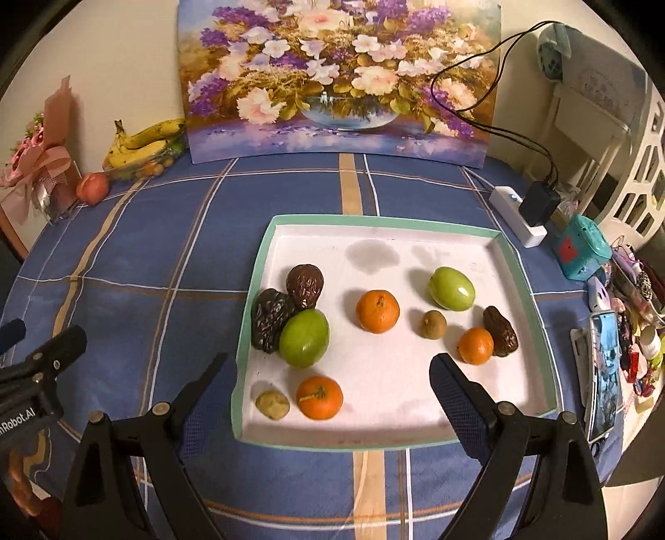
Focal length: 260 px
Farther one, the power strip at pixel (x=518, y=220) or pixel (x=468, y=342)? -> The power strip at pixel (x=518, y=220).
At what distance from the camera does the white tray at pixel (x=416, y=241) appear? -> 29.4 cm.
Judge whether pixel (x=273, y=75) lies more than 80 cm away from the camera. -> No.
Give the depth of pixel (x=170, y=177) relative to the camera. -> 38.7 cm.
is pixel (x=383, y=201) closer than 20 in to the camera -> Yes.
